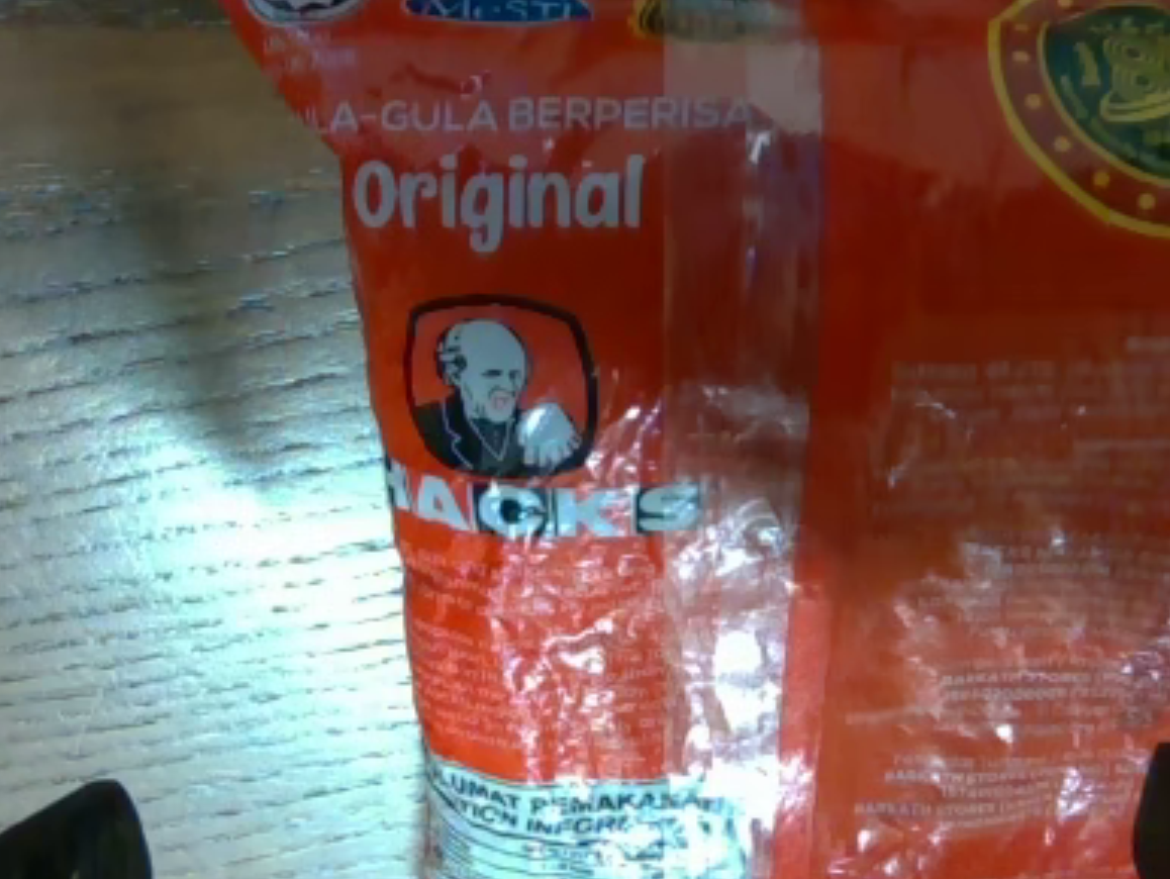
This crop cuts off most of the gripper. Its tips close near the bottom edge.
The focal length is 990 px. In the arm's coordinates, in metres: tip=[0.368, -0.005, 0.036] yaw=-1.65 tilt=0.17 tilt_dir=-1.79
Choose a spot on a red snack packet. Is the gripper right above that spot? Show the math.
Red snack packet: pixel (889, 256)
Spot straight below the gripper: (595, 764)
Offset right in the image ≈ 0.024 m
Offset up in the image ≈ 0.055 m
Image right, in the arm's axes = (cos(yaw), sin(yaw)) = (cos(-1.65), sin(-1.65)) = (-0.079, -0.997)
Image up, in the arm's axes = (-sin(yaw), cos(yaw)) = (0.997, -0.079)
Move = offset right × image right + offset up × image up = 0.024 × (-0.079, -0.997) + 0.055 × (0.997, -0.079) = (0.053, -0.028) m
New position = tip + move = (0.368, -0.005) + (0.053, -0.028) = (0.421, -0.033) m
Distance to move = √(0.053² + (-0.028)²) = 0.060 m
Lined up (within 0.02 m)? 0.060 ≥ 0.02, so no
